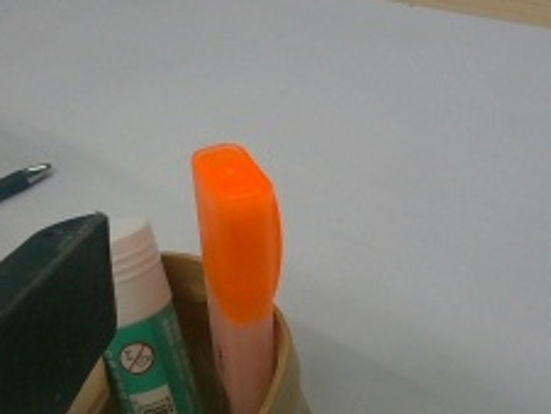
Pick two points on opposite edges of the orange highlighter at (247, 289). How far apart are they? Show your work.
Real size ≈ 1.8 cm
Edges: (209, 294), (277, 286)
Size in the image = sqrt((277 - 209)^2 + (294 - 286)^2) = 68 px
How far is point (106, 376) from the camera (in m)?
0.151
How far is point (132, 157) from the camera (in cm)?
33.2
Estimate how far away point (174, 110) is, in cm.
36.1
